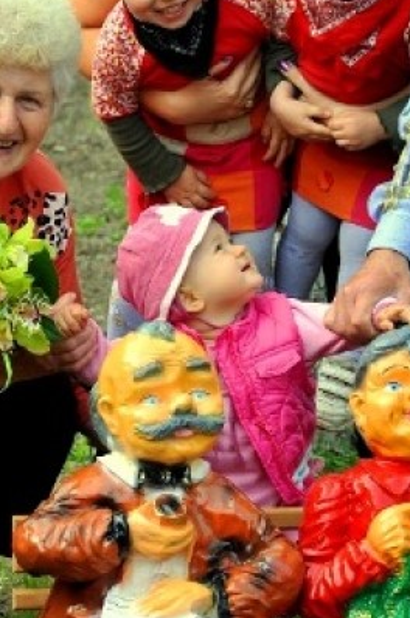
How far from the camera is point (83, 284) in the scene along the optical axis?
8086 millimetres

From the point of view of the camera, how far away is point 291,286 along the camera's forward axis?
5058 mm

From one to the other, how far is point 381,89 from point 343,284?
1.50 feet

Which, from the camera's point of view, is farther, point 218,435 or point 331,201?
point 331,201

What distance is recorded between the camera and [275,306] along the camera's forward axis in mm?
4524

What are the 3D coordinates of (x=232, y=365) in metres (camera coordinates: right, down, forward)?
(0.05, 0.11, 4.44)

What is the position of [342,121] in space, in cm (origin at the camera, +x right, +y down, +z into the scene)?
(30, -40, 472)

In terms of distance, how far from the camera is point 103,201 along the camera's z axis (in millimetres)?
9207

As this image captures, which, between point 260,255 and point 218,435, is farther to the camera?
point 260,255

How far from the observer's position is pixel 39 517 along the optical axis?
4050 mm

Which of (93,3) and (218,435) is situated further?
(93,3)

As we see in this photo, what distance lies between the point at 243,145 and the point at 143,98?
248mm

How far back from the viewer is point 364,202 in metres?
4.89

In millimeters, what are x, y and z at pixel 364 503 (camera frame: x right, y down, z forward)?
(296, 362, 4105)

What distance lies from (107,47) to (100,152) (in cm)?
501

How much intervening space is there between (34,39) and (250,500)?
1.00 meters

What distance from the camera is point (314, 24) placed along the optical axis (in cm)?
469

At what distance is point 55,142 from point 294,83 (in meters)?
5.20

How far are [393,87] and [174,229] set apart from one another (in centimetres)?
68

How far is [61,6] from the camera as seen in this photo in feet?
14.4

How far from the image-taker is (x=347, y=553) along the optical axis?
4.06 meters
